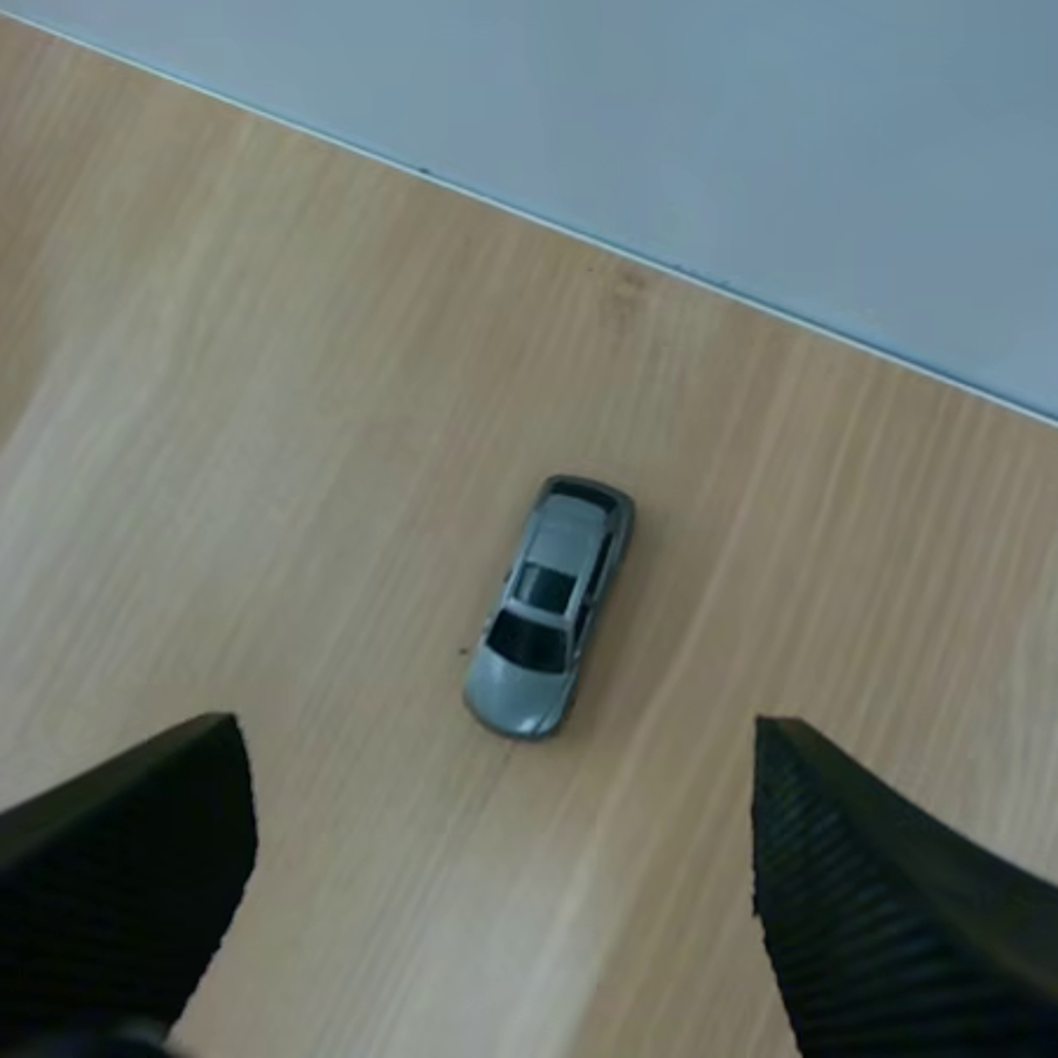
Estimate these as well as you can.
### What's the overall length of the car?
66 mm

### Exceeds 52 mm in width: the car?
no

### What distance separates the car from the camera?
218 mm

